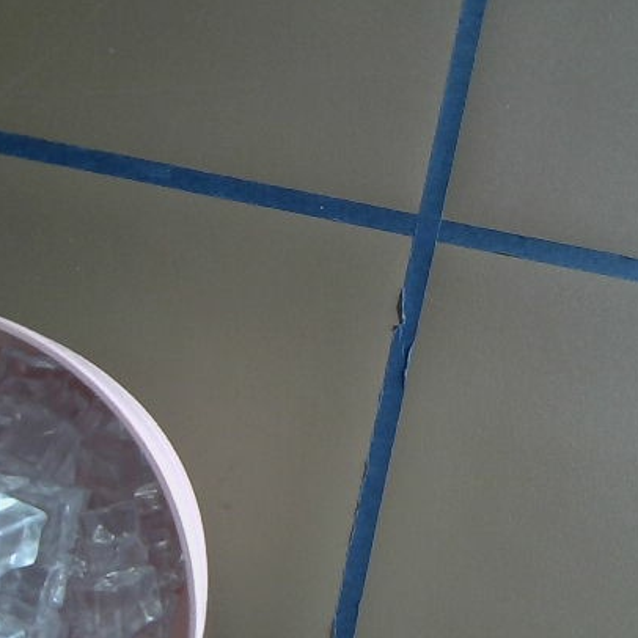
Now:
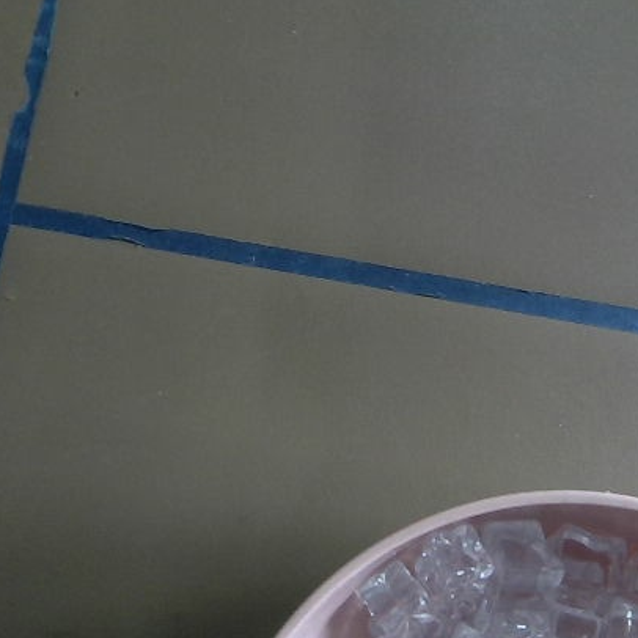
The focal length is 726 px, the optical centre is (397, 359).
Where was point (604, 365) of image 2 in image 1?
[109, 211]
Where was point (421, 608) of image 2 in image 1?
out of view
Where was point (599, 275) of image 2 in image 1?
[107, 126]
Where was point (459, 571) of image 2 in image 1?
out of view
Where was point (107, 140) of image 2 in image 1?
out of view
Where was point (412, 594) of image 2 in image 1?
out of view
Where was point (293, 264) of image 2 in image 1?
out of view
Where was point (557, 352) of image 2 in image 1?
[66, 199]
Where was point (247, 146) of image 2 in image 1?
out of view
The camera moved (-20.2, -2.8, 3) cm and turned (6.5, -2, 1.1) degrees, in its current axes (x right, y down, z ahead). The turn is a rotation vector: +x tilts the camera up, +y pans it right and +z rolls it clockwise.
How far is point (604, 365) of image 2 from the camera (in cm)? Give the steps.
Same point in image 1: (109, 211)
Lens distortion: small
Corrected for the turn = (109, 211) rotated by (-6.5, 2, -1.1) degrees = (140, 302)
Parallax in x = 140 − 604 = -464 px
Pixels from centre = 140 − 397 = -257 px
Depth = (focal length × move right − pixels from centre × move ahead) / parallax = (726 × (-20.2) − (-257) × 3) / (-464) = (-14665.2 − (-771)) / (-464) = -13894.2 / (-464) = 29.9 cm
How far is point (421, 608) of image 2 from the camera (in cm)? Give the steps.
Same point in image 1: out of view, so can't triangulate
Estimated depth ≈ 24.7 cm
